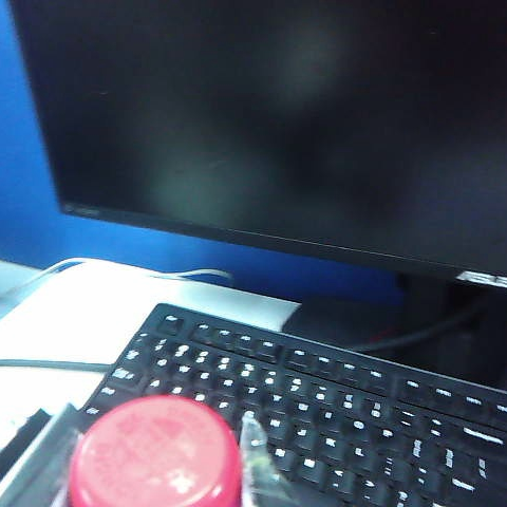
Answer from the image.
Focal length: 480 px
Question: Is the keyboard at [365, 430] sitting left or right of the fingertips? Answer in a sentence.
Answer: Relative to the end effector, the keyboard at [365, 430] falls on the right.

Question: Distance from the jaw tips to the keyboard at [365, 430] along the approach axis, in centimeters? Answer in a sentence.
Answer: Looking down the gripper's axis, the fingertips are behind the keyboard at [365, 430] by 15.2 centimeters.

